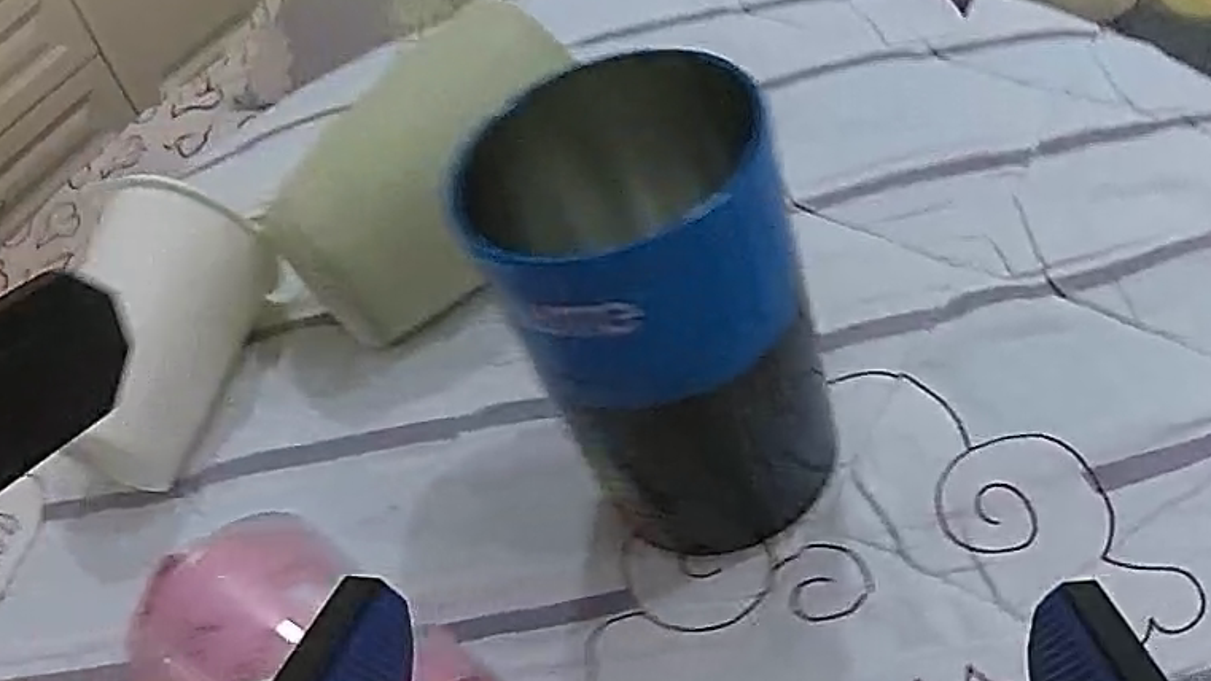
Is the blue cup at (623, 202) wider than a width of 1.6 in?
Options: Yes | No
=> Yes
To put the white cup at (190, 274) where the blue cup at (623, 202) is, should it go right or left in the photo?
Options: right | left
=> right
